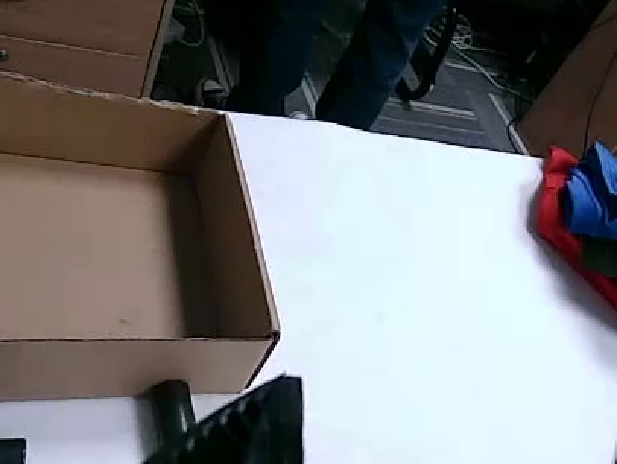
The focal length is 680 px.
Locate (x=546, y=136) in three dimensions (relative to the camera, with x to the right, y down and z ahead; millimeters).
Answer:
(755, -303, 2179)

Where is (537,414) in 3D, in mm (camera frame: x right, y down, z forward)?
(138, 110, 404)

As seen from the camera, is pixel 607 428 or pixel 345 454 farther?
pixel 607 428

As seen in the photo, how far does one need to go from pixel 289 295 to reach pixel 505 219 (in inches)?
8.36

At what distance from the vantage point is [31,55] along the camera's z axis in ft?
4.136

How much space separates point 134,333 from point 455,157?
315 mm

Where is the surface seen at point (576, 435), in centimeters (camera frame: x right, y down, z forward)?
(16.3, 12.4, 40.5)

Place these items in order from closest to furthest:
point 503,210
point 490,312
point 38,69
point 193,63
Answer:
1. point 490,312
2. point 503,210
3. point 38,69
4. point 193,63

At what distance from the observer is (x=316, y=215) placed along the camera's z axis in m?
0.450

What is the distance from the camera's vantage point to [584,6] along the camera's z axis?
2337 mm

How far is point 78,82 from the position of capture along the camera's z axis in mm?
1322

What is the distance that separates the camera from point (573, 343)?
46.0cm

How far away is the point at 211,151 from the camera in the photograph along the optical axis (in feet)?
1.323

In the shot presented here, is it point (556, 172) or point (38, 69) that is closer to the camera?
point (556, 172)

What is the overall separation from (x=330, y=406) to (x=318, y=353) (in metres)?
0.033

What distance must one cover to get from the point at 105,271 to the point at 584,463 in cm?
29.3

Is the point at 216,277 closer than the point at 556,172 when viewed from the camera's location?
Yes

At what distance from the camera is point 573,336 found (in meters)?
0.464

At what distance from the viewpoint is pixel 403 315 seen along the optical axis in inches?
16.49

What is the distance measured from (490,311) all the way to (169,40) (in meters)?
1.503

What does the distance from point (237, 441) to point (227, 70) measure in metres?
1.747

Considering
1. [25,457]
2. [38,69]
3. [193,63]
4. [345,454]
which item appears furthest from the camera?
[193,63]

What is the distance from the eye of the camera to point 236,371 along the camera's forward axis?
0.316 meters
